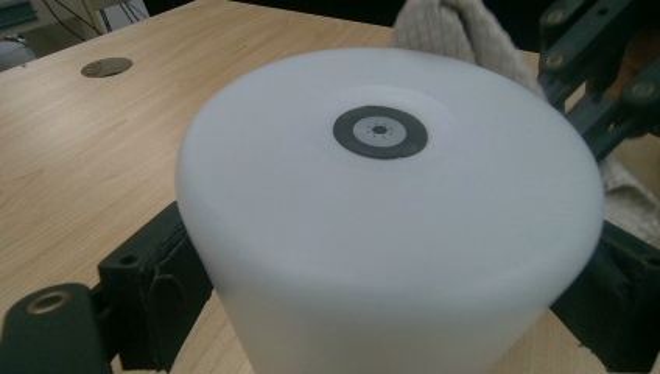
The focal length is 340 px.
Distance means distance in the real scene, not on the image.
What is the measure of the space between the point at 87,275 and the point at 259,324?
172 millimetres

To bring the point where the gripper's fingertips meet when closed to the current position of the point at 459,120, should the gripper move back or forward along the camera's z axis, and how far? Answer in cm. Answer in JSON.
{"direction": "back", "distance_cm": 4.7}

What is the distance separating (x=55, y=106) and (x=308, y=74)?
33.1 centimetres

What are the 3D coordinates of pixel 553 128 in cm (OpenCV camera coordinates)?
(4.3, -1.1, 6.5)

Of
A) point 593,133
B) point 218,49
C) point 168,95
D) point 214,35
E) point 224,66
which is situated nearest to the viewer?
point 593,133

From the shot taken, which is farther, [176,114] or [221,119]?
[176,114]

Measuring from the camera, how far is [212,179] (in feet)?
0.182

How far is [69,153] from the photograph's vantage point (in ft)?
0.827

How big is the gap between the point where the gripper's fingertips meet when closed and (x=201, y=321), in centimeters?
10.4

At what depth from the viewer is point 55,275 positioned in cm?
17.9

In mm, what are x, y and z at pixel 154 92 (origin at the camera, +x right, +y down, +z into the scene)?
(-167, -90, 319)

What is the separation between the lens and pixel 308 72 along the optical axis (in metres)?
0.078

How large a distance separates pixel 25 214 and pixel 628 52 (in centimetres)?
32.8

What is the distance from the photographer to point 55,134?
269 millimetres

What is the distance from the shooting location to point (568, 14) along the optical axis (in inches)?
4.91

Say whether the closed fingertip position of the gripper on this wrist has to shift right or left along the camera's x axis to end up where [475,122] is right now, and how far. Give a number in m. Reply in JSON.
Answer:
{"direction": "right", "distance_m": 0.019}

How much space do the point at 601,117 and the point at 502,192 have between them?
7.7 centimetres

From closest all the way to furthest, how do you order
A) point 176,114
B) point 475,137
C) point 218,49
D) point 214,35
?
point 475,137 → point 176,114 → point 218,49 → point 214,35

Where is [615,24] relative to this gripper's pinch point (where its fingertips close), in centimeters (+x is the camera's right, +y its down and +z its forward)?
(9.1, -6.5, 0.5)

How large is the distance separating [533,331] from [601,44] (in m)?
0.126

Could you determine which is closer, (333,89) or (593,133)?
(333,89)

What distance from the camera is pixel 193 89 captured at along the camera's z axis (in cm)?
32.4

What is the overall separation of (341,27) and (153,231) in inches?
17.41

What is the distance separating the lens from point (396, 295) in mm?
43

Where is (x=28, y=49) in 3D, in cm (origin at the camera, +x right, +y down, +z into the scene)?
(-149.5, -68.5, 166.5)

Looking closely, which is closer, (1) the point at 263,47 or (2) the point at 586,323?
(2) the point at 586,323

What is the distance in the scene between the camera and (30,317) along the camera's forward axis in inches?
2.24
